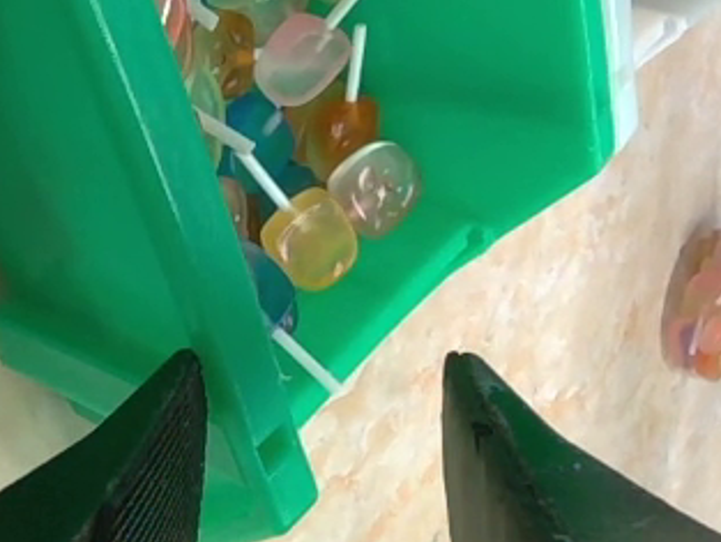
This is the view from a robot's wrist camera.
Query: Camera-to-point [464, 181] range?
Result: around 25.0 centimetres
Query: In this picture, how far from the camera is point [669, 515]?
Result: around 9.0 centimetres
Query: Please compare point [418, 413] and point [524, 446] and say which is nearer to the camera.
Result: point [524, 446]
